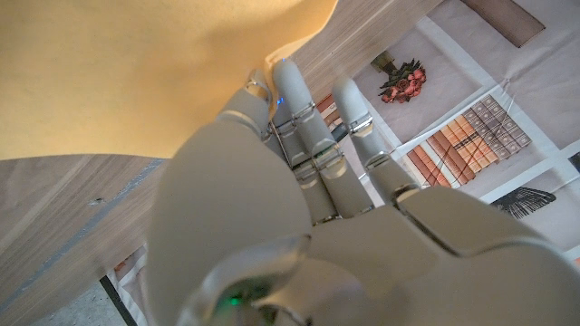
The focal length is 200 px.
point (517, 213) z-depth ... 362 mm.
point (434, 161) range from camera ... 396 mm.
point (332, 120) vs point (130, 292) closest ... Point (332, 120).
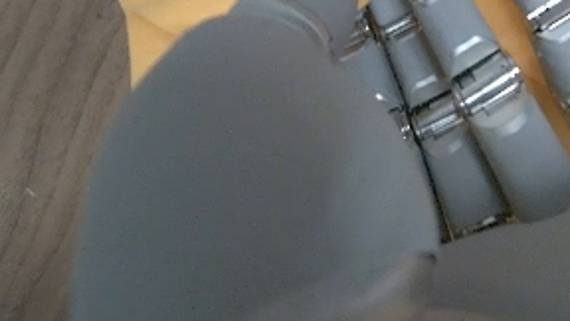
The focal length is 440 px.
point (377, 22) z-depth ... 112 mm.
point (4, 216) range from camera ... 203 mm.
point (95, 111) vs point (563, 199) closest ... Point (563, 199).
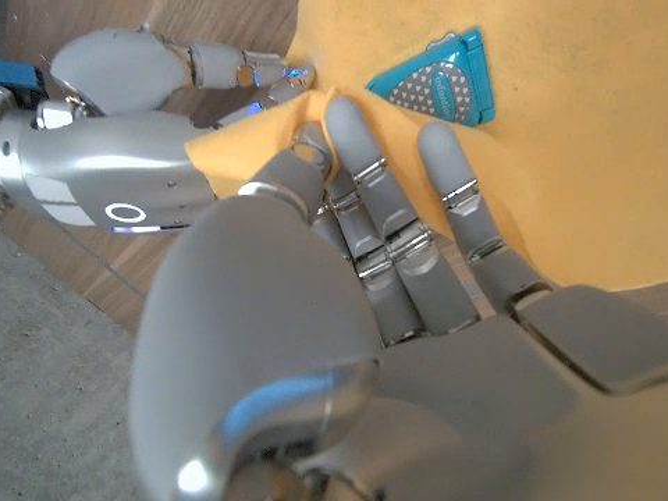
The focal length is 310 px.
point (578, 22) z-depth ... 180 mm.
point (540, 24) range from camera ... 186 mm.
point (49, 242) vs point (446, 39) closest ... Point (446, 39).
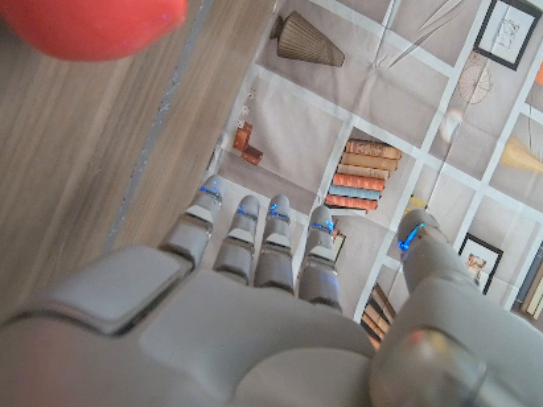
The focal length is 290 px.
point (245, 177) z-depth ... 537 mm.
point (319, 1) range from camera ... 519 mm.
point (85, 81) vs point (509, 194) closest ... Point (85, 81).
